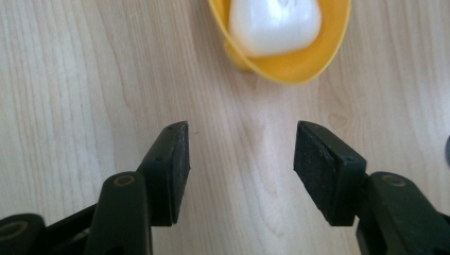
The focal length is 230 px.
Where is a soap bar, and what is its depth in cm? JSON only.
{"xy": [274, 26], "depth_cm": 11.9}
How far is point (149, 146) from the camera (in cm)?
17.2
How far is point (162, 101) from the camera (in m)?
0.171
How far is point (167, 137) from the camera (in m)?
0.086
